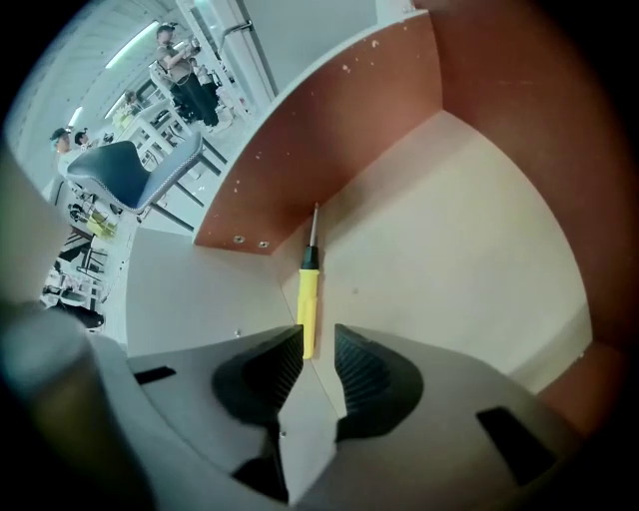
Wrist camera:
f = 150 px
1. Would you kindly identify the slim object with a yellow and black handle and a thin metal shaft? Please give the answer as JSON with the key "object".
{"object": "screwdriver"}
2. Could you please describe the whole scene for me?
A wide-angle view looks past two black gripper fingers at a yellow-handled tool lying on a pale surface bordered by reddish-brown panels. In the background on the left there is a blue-grey chair in a bright, busy room. Several people and some work tables can be seen farther back.
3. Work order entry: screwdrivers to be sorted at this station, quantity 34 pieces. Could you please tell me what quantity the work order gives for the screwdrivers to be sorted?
34 pieces
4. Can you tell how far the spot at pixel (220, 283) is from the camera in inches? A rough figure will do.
I'd say 5 inches.
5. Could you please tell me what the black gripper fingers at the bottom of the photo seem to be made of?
Rubber or soft plastic
